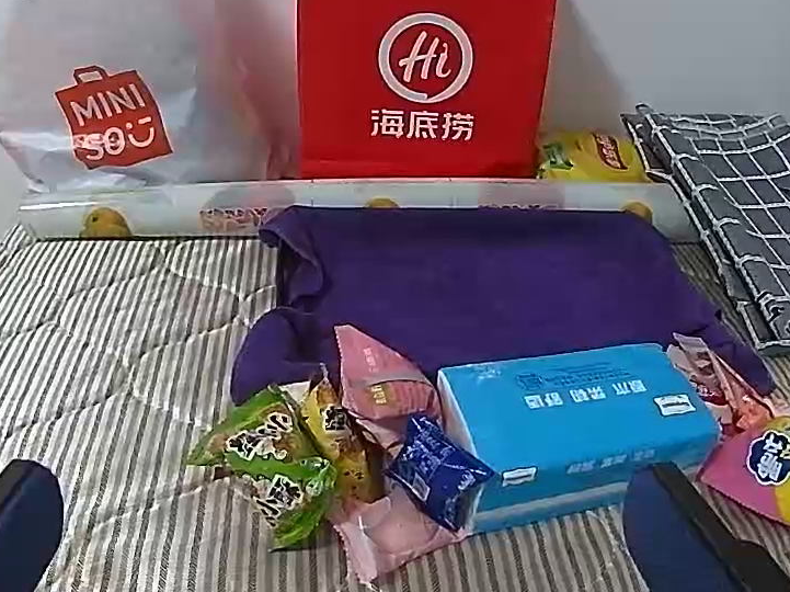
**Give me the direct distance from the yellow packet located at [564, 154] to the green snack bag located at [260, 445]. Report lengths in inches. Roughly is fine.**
19 inches

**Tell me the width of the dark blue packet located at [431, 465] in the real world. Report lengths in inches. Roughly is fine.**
2 inches

